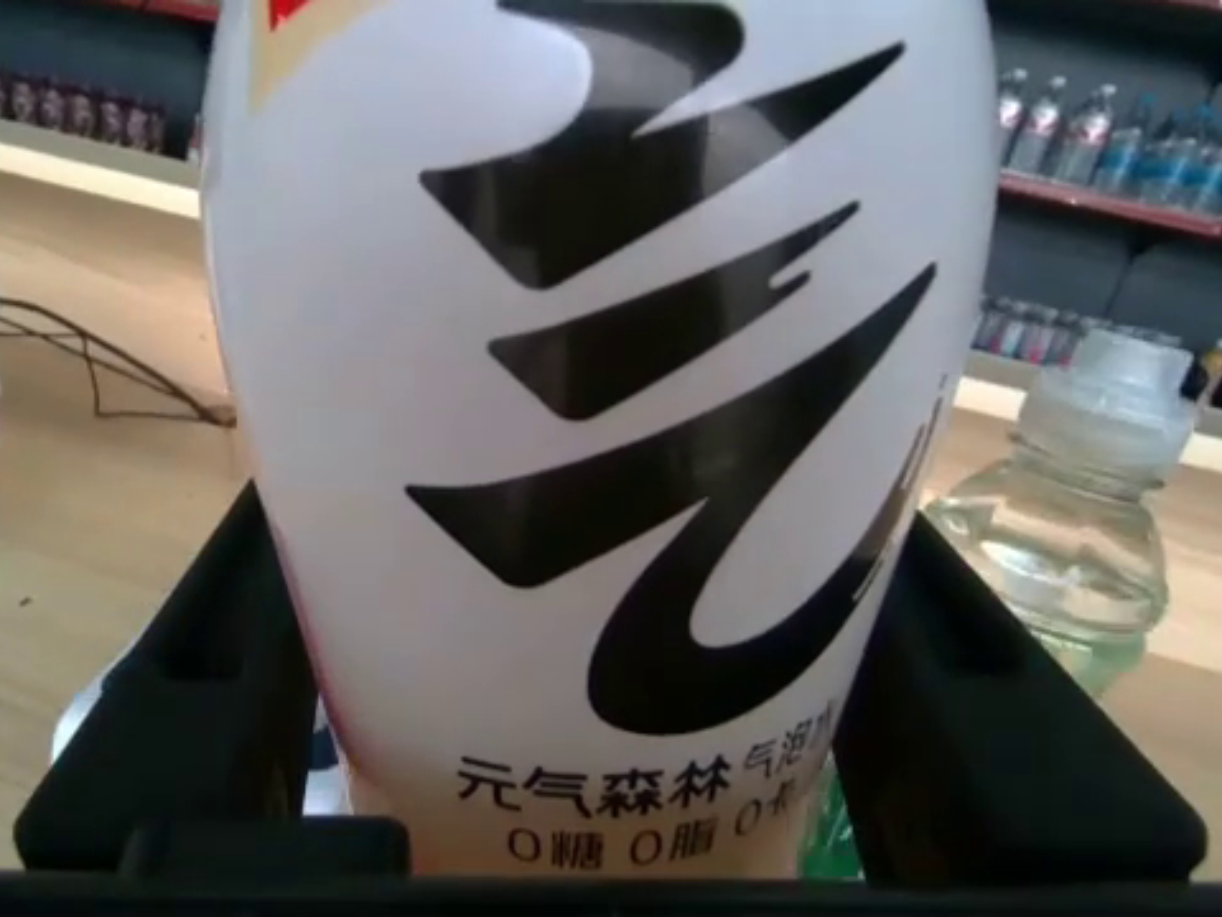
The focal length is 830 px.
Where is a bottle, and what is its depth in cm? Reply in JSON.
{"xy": [604, 434], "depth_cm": 6.0}
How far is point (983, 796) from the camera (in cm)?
6.6
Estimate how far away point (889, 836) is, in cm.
8.2
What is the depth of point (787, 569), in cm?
6.7
